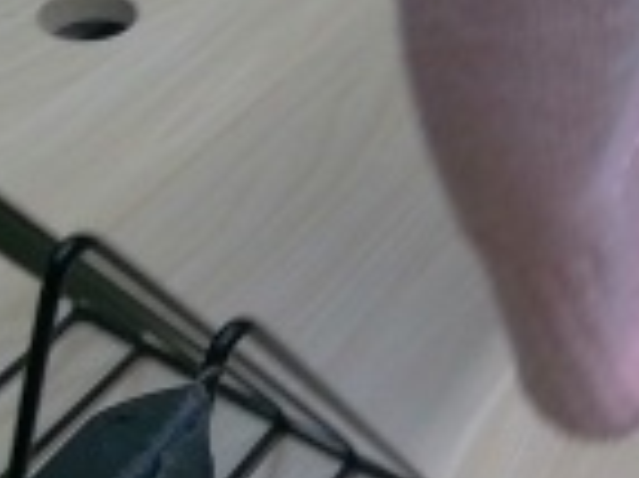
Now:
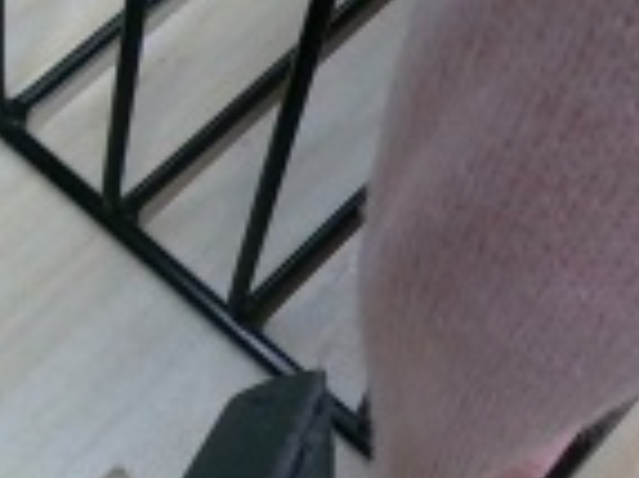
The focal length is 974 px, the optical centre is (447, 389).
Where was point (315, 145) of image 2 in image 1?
out of view
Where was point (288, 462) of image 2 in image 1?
on the gripper
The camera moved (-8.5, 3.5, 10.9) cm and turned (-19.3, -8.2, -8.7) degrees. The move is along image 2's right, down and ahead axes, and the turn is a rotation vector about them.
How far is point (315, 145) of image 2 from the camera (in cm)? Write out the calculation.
Match in image 1: out of view, so can't triangulate
Estimated depth: about 19.6 cm
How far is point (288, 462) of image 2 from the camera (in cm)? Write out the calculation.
Match in image 1: it moves with the camera, so can't triangulate
Estimated depth: about 8.8 cm
